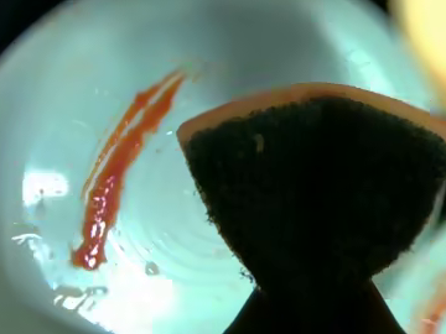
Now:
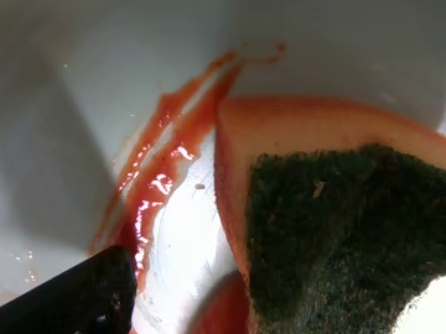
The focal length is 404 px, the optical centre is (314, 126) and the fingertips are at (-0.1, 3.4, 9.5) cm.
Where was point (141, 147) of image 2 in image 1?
[122, 124]
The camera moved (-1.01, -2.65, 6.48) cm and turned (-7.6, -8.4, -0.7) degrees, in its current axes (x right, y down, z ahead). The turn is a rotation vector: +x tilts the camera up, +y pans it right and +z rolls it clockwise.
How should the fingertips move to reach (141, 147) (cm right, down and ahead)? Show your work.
Match in image 1: (122, 124)
Lens distortion: small
Without the rotation = (122, 124) rotated by (7.6, 8.4, 0.7) degrees = (189, 70)
Disparity in y = 70 - 147 = -77 px
Pixels from centre = 70 - 126 = -56 px
Depth = (focal length × move down - pixels from centre × move ahead) / disparity = (404 × (-2.65) - (-56) × 6.48) / (-77) = (-1070.6 - (-362.88)) / (-77) = -707.72 / (-77) = 9.2 cm
Right of the camera = (x - centre x) × depth / focal length = (141 - 314) × 9.2 / 404 = -3.9 cm
Down from the camera = (y - centre y) × depth / focal length = (147 - 126) × 9.2 / 404 = 0.5 cm
Offset = (right, down, depth) - fingertips = (-3.9, 0.5, 9.2) - (-0.1, 3.4, 9.5) = (-3.8, -2.9, -0.3) cm
If I closed now, would that point be between the fingertips? no
